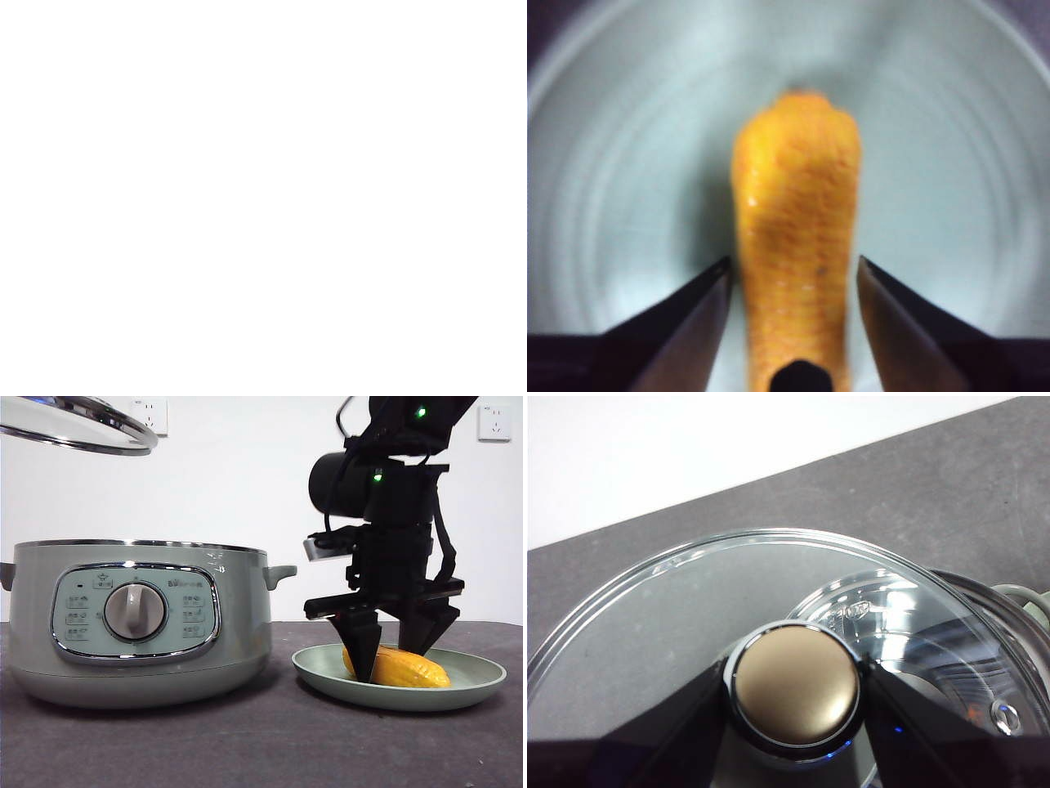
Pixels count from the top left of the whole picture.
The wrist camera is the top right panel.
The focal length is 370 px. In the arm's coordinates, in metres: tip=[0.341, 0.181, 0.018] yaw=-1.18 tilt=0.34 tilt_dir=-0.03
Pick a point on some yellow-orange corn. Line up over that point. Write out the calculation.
Yellow-orange corn: pixel (797, 245)
Where the gripper would land: (794, 266)
Offset right in the image ≈ -0.003 m
Offset up in the image ≈ 0.013 m
Image right, in the arm's axes = (cos(yaw), sin(yaw)) = (cos(-1.18), sin(-1.18)) = (0.381, -0.925)
Image up, in the arm's axes = (-sin(yaw), cos(yaw)) = (0.925, 0.381)
Move = offset right × image right + offset up × image up = -0.003 × (0.381, -0.925) + 0.013 × (0.925, 0.381) = (0.011, 0.008) m
Target = tip + move = (0.341, 0.181) + (0.011, 0.008) = (0.352, 0.189) m
Length of the move = √(0.011² + 0.008²) = 0.014 m
Lined up before moving (within 0.02 m)? 0.014 < 0.02, so yes
